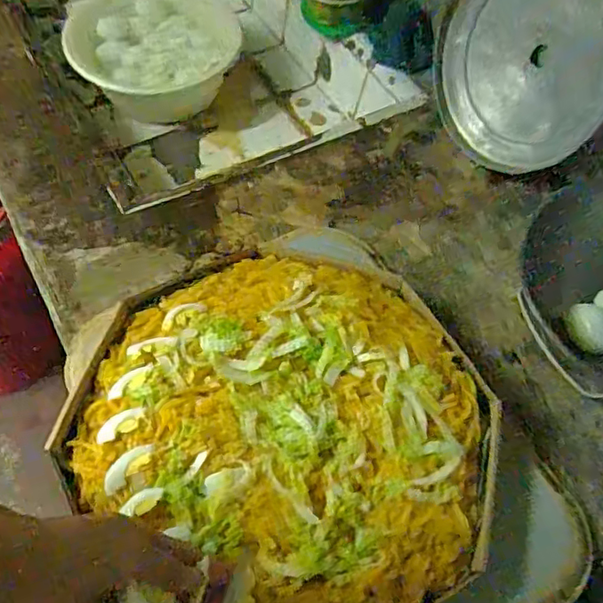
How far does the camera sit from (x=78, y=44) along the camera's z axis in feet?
2.88

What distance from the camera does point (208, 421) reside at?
1.491ft

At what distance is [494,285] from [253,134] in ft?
1.51

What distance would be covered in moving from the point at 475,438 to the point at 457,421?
0.84 inches

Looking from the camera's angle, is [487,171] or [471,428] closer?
[471,428]

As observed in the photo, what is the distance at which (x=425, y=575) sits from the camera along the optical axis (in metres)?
0.41

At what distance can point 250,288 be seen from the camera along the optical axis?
535 mm

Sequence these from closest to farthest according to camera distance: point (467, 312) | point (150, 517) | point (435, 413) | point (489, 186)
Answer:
point (150, 517) → point (435, 413) → point (467, 312) → point (489, 186)

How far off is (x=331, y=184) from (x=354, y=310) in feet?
0.76

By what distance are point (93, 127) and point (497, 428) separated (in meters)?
0.75

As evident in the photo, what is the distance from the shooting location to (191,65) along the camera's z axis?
814mm

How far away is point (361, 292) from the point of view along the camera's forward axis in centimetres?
53.3

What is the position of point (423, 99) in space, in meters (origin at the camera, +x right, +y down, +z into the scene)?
(0.160, -0.262, 0.763)

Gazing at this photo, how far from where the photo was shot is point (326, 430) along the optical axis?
461mm

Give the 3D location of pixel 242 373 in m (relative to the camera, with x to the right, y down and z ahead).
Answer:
(-0.052, 0.065, 0.485)

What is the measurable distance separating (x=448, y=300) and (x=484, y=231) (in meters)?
0.10

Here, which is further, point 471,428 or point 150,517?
point 471,428

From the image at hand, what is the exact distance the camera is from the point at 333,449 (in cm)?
45.2

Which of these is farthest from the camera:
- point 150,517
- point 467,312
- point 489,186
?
point 489,186

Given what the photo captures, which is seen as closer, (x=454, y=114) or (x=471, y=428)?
(x=471, y=428)

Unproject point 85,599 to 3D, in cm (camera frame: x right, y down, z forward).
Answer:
(-15.2, 21.1, 37.2)

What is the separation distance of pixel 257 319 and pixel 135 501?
18.8 cm

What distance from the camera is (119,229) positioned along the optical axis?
25.17 inches
